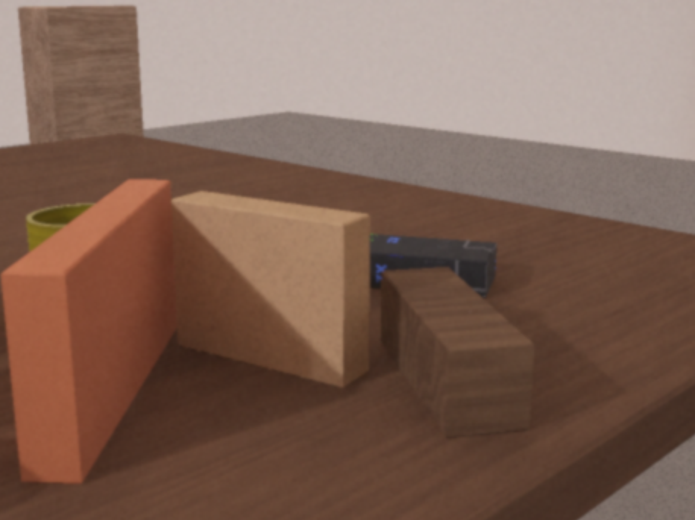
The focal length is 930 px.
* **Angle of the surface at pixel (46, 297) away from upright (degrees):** 0
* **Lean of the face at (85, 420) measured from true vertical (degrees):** 0
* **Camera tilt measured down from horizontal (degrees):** 16
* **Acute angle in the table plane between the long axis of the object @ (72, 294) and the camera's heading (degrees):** 2
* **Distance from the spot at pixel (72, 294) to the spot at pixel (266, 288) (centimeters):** 11.4
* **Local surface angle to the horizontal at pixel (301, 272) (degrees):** 90
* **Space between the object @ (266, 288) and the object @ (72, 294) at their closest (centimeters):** 0.5
